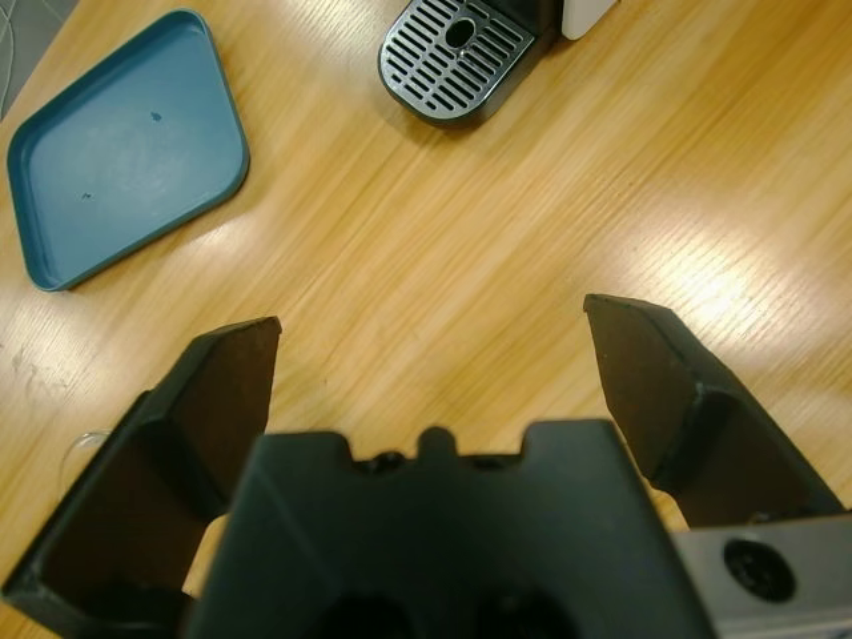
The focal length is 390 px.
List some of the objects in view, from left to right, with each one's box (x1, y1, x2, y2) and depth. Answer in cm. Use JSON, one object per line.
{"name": "blue plastic tray", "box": [8, 11, 249, 290], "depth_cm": 32.2}
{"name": "black coffee machine", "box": [379, 0, 615, 125], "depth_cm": 24.4}

